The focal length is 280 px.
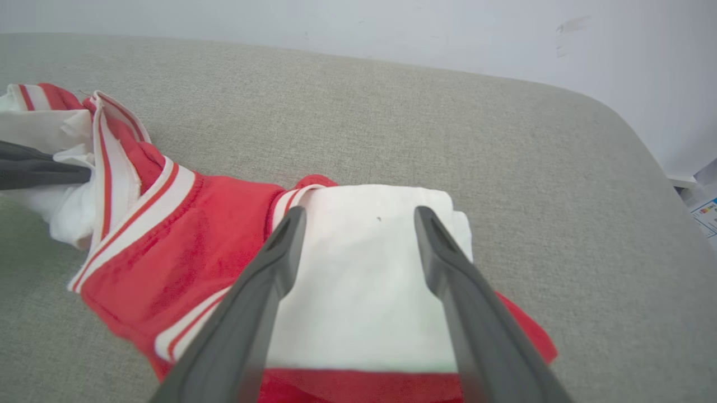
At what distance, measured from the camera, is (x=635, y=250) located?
0.685ft

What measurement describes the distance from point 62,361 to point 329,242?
17.4 cm

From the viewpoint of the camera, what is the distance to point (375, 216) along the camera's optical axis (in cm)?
14.1

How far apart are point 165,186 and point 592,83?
0.739 m

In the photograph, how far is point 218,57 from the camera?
34.7cm

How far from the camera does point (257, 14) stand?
0.524 meters

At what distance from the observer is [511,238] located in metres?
0.203

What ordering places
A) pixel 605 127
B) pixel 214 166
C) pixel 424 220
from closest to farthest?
pixel 424 220 < pixel 214 166 < pixel 605 127

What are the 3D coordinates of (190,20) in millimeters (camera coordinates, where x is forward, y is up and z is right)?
(549, 366, -345)

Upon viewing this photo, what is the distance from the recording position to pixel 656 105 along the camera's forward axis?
553 millimetres

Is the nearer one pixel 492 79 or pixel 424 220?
pixel 424 220

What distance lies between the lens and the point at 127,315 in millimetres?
116

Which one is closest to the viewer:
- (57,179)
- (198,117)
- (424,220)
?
(424,220)

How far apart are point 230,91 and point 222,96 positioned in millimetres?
12

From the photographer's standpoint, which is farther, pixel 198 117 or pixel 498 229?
pixel 198 117

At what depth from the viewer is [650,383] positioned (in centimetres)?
15.3

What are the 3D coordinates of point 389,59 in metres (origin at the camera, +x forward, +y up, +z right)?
(0.556, 0.285, 0.065)

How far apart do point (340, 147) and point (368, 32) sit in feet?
1.288

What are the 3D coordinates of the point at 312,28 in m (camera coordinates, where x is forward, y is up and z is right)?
(0.532, 0.334, -0.088)

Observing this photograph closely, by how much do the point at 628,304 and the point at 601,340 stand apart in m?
0.041

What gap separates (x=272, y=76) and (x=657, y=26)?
659mm

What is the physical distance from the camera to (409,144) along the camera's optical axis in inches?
10.07

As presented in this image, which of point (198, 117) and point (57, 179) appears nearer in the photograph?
point (57, 179)
